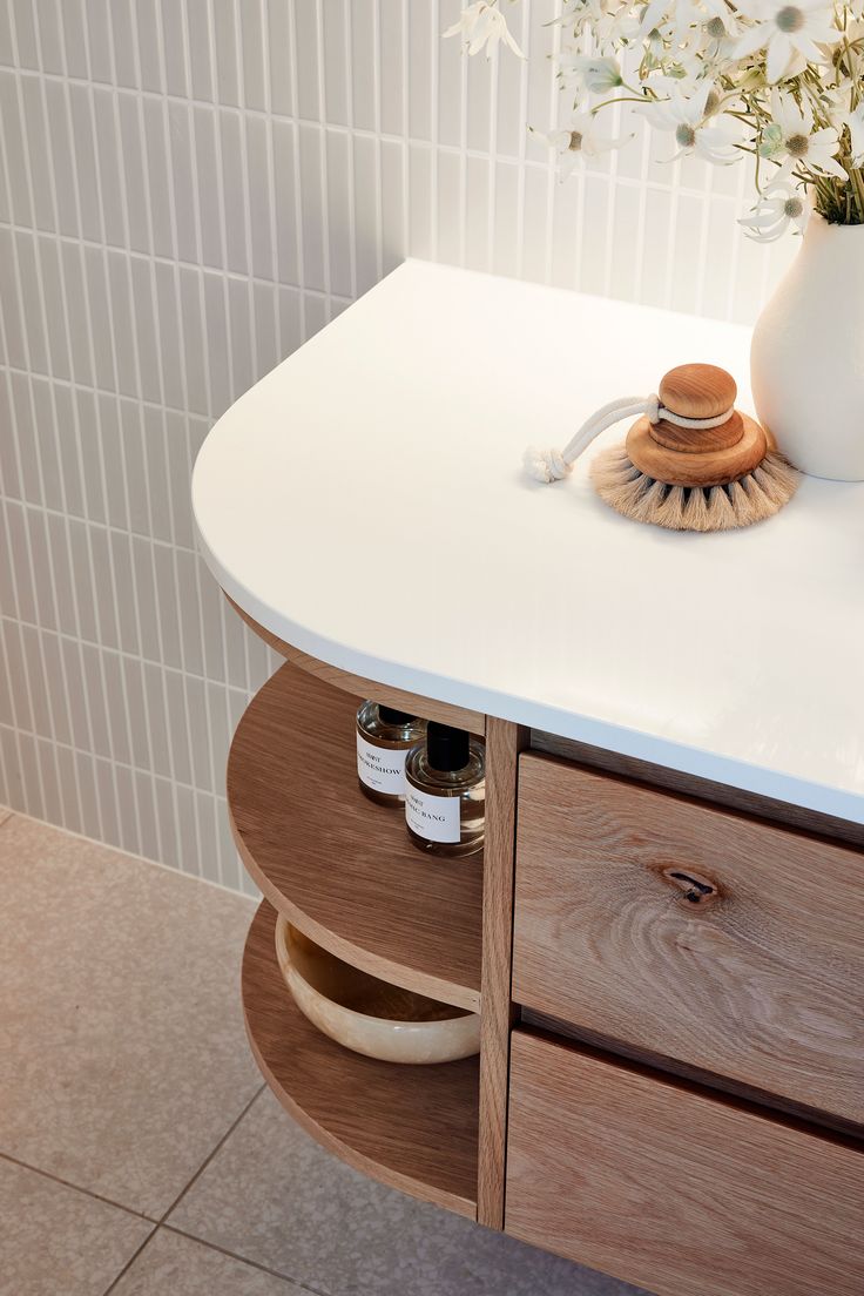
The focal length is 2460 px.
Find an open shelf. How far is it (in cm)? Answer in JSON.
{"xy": [348, 848], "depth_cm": 157.7}
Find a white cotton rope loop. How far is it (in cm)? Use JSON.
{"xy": [598, 424], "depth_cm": 147.3}
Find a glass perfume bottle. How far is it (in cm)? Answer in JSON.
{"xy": [446, 792], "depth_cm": 152.9}
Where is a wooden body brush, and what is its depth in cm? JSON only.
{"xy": [683, 458], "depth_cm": 144.2}
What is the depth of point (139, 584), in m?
2.094
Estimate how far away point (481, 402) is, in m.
1.573
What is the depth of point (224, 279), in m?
1.859
